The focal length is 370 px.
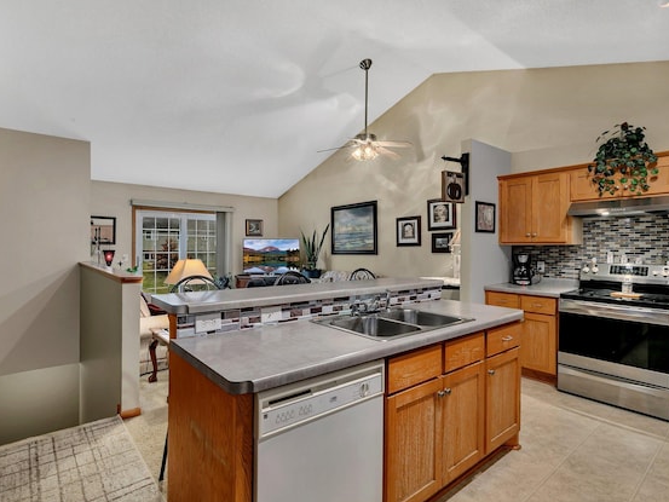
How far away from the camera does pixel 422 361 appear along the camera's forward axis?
1.75 meters

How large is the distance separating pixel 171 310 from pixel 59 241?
11.7 feet

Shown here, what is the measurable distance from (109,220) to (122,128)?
1.96 m

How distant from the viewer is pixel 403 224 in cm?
561

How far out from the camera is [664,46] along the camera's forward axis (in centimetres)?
317

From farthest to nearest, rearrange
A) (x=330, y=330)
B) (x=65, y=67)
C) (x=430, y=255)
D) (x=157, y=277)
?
(x=157, y=277) > (x=430, y=255) > (x=65, y=67) > (x=330, y=330)

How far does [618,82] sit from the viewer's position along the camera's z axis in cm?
376

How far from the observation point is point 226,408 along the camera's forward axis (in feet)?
4.00

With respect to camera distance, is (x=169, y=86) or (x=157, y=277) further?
(x=157, y=277)

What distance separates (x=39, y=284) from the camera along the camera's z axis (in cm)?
403

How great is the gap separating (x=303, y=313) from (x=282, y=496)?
0.95 metres

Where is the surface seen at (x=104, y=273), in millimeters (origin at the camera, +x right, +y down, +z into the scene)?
(-2099, 210, 3266)

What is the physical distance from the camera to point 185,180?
630 centimetres

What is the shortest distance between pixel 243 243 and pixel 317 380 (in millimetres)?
6214

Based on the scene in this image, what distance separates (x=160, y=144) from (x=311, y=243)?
320 centimetres

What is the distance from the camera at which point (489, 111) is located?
15.3 ft

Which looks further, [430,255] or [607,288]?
[430,255]

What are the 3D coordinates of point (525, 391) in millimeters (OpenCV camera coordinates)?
(1792, 1320, 3571)

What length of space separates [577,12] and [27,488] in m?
4.70

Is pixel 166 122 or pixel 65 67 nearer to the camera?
pixel 65 67

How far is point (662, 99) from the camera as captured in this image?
3.51 meters

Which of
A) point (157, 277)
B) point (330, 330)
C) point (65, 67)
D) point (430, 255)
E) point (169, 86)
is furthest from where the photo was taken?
point (157, 277)

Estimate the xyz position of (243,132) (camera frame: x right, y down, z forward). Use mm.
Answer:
(-1318, -1714, 5263)
